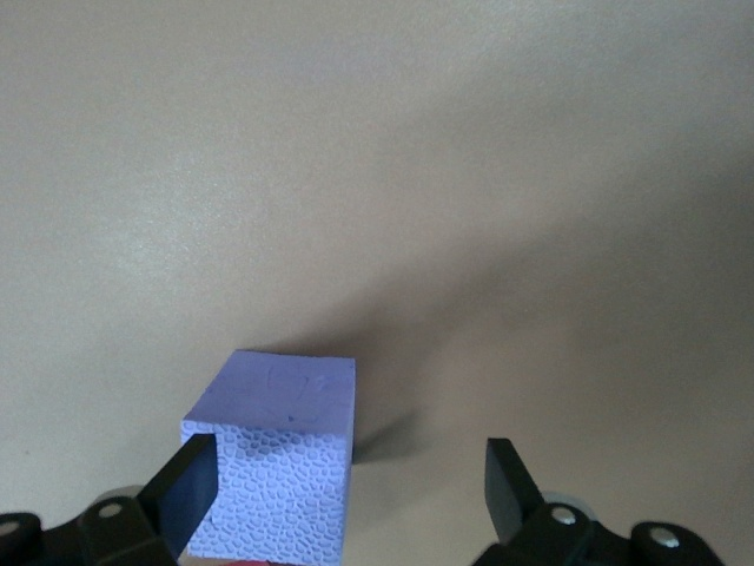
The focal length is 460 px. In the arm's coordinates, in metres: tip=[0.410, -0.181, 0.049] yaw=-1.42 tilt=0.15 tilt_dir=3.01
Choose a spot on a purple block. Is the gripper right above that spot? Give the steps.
Purple block: at (273, 454)
Spot straight below the gripper: (352, 460)
Error right in the image ≈ -0.028 m
Error up in the image ≈ 0.004 m
Image right, in the arm's axes = (cos(yaw), sin(yaw)) = (cos(-1.42), sin(-1.42)) = (0.150, -0.989)
Image up, in the arm's axes = (-sin(yaw), cos(yaw)) = (0.989, 0.150)
Move = error right × image right + error up × image up = -0.028 × (0.150, -0.989) + 0.004 × (0.989, 0.150) = (0.000, 0.028) m
Goal = tip + move = (0.410, -0.181) + (0.000, 0.028) = (0.410, -0.153) m
Distance to move = √(0.000² + 0.028²) = 0.028 m
Lined up (within 0.02 m)? 0.028 ≥ 0.02, so no
